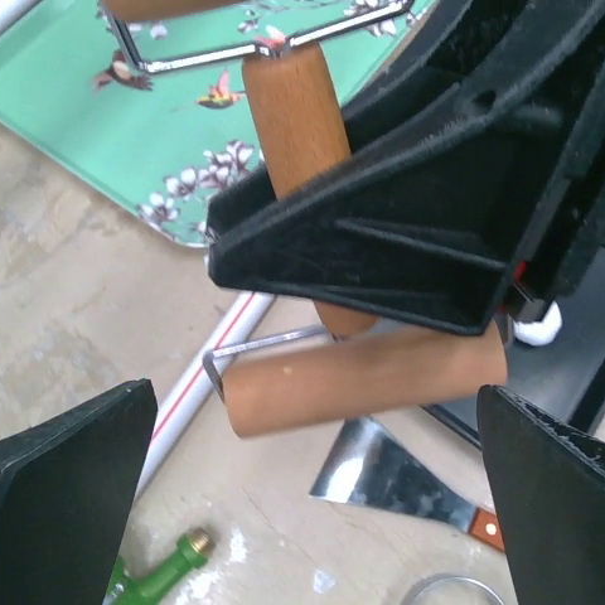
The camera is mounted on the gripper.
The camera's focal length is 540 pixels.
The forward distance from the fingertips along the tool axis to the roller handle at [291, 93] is 4cm.
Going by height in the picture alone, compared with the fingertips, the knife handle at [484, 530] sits lower.
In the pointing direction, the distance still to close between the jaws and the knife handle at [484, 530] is 7cm.
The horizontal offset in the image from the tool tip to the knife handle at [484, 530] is 12cm to the right.
